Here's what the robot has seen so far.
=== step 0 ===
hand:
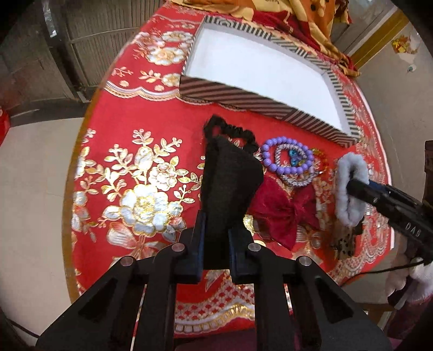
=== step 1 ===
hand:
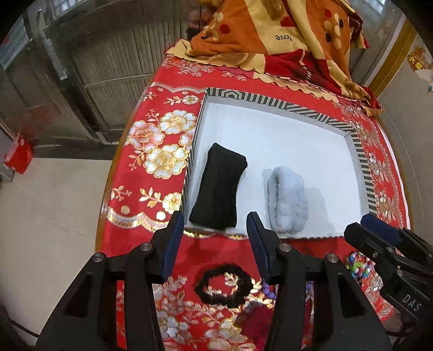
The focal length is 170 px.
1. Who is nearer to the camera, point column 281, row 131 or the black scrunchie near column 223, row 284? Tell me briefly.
It's the black scrunchie near column 223, row 284.
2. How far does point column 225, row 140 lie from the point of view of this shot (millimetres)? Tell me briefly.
The depth is 257 mm.
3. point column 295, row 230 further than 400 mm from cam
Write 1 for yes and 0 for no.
0
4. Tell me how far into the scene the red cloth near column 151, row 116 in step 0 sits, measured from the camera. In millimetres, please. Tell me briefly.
It's about 179 mm away.
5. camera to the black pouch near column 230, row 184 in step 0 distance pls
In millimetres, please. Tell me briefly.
115 mm, roughly.
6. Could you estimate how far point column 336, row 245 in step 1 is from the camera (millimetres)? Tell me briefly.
201 mm or so.
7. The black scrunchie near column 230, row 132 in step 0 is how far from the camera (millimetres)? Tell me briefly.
Its depth is about 188 mm.
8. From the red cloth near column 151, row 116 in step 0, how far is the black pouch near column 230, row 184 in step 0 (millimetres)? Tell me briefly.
Roughly 131 mm in a straight line.
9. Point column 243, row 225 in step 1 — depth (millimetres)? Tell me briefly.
207 mm.
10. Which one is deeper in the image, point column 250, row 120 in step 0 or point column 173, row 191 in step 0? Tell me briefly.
It's point column 250, row 120 in step 0.
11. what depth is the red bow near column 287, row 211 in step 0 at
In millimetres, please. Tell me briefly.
Close to 168 mm.
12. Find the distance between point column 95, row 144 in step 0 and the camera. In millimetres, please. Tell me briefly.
It's about 148 mm away.
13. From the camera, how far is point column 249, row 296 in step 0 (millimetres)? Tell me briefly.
About 154 mm.
